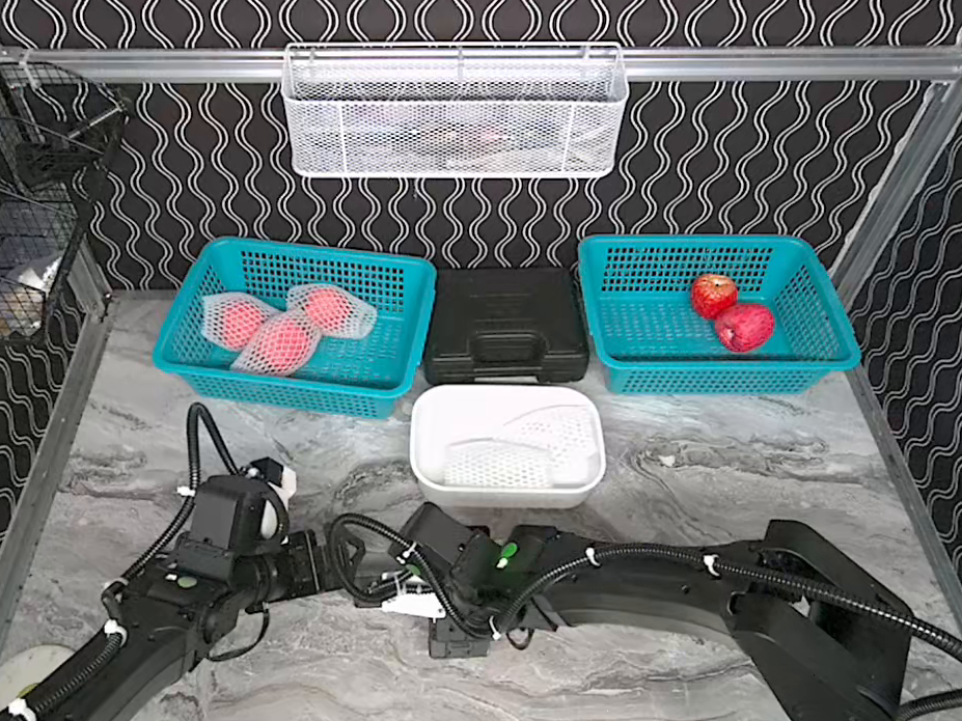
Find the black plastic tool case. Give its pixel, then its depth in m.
(489, 326), 1.114 m
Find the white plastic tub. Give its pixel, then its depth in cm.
(479, 445), 98.3 cm
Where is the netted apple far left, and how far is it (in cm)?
(230, 316), 109.9 cm
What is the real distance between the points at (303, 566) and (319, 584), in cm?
2.4
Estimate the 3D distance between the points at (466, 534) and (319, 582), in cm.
17.6
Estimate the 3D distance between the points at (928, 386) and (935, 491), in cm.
14.0
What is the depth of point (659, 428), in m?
1.074
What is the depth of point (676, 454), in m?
1.048
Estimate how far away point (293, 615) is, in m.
0.906
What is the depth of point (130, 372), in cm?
113.8
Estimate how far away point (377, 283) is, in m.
1.164
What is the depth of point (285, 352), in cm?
107.1
